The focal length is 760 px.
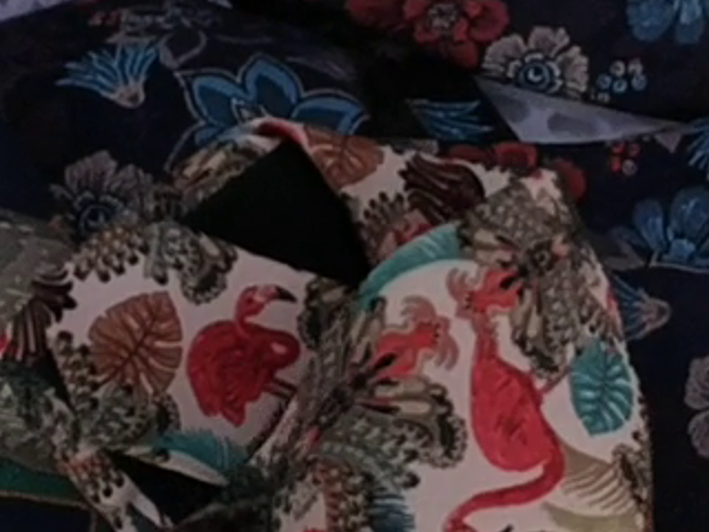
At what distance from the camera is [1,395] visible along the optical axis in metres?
0.101

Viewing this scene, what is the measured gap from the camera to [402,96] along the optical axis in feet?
0.462

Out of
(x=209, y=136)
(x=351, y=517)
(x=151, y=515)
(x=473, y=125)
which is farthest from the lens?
(x=473, y=125)

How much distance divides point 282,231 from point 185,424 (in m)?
0.030

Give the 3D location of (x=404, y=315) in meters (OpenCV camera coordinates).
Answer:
(0.005, 0.005, 0.082)

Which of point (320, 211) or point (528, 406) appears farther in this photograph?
point (320, 211)

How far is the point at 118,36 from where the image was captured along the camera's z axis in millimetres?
131

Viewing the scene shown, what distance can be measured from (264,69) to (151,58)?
20 mm

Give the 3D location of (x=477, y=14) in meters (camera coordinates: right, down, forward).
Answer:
(0.024, -0.050, 0.142)

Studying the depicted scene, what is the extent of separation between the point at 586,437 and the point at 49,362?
0.070m

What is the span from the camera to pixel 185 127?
12.0 cm

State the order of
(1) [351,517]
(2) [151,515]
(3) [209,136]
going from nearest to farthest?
(1) [351,517] < (2) [151,515] < (3) [209,136]

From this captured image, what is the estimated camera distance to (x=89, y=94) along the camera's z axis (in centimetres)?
12.0

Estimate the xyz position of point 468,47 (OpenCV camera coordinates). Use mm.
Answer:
(22, -43, 142)

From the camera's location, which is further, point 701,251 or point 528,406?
point 701,251

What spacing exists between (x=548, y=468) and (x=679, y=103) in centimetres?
9.8

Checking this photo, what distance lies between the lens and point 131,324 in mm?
99

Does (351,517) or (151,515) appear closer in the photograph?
(351,517)

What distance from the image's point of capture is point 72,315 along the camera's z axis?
97 mm

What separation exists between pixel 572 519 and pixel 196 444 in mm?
50

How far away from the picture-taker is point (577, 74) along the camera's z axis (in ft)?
0.468

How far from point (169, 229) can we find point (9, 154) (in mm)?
32

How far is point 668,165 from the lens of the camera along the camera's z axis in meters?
0.135
